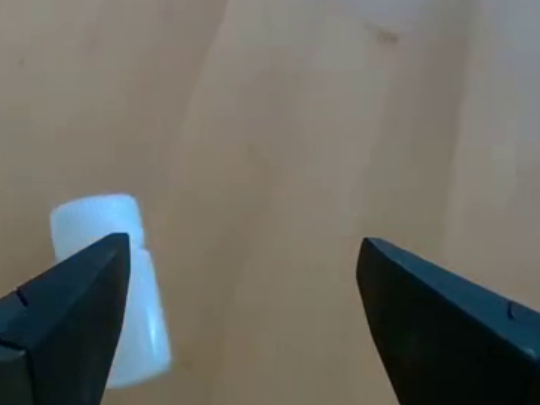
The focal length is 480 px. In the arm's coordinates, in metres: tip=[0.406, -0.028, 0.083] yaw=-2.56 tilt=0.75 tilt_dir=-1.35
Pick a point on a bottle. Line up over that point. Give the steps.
Bottle: at (144, 325)
Going straight down, the gripper lands at: (159, 295)
Error right in the picture ≈ -0.008 m
Error up in the picture ≈ -0.013 m
Picture right, in the arm's axes = (cos(yaw), sin(yaw)) = (cos(-2.56), sin(-2.56)) = (-0.836, -0.549)
Picture up, in the arm's axes = (-sin(yaw), cos(yaw)) = (0.549, -0.836)
Move = error right × picture right + error up × picture up = -0.008 × (-0.836, -0.549) + (-0.013) × (0.549, -0.836) = (0.000, 0.015) m
New position = tip + move = (0.406, -0.028) + (0.000, 0.015) = (0.406, -0.013) m
Length of the move = √(0.000² + 0.015²) = 0.015 m
Lined up before moving (within 0.02 m)? 0.015 < 0.02, so yes
